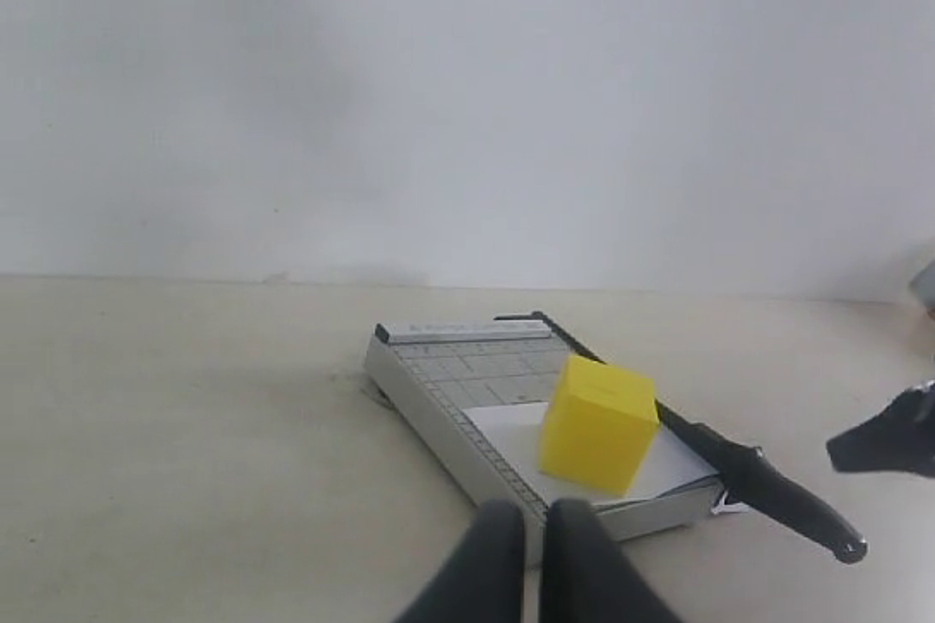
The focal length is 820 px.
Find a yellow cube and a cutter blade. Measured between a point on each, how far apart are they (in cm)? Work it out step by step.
Yellow cube: pixel (598, 425), depth ≈ 51.5 cm
Cutter blade: pixel (780, 498), depth ≈ 57.1 cm
Gap across the image ≈ 14.0 cm
Depth gap = 57.1 − 51.5 = 5.6 cm
Straight-line distance = √(gap across the image² + depth gap²) = √(14.0² + 5.6²) = 15.1 cm
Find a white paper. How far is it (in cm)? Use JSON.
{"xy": [516, 425], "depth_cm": 56.8}
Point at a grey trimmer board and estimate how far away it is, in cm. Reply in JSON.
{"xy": [437, 361], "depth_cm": 61.0}
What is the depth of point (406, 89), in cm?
67.3
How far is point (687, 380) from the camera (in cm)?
81.8
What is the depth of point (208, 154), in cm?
61.6
